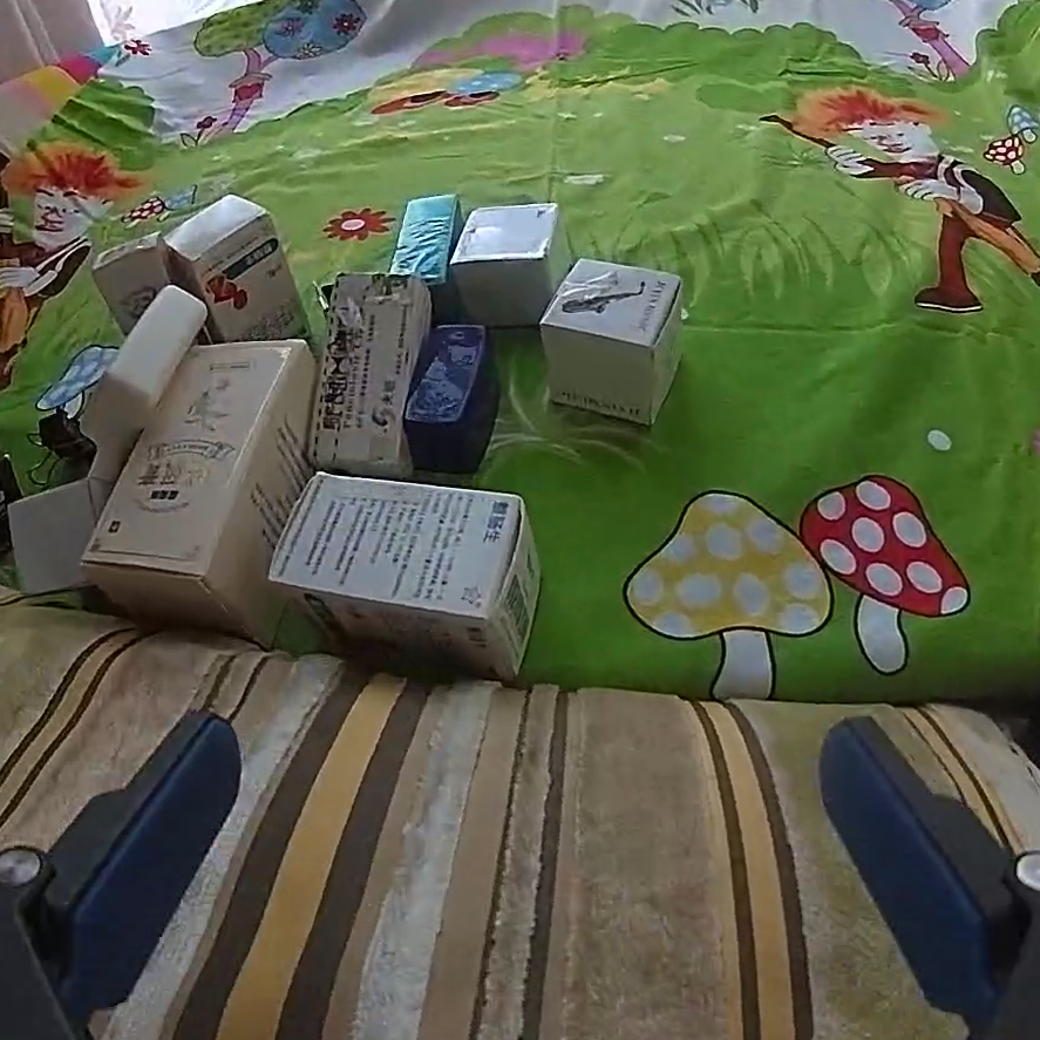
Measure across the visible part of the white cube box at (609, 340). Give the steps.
Real span ~ 5.5 cm
Edges: (591, 412), (628, 266)
Apparent span = sqrt((628 - 591)**2 + (412 - 266)**2) = 151 px
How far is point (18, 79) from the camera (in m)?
0.416
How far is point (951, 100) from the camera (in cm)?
41.0
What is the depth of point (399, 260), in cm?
28.7
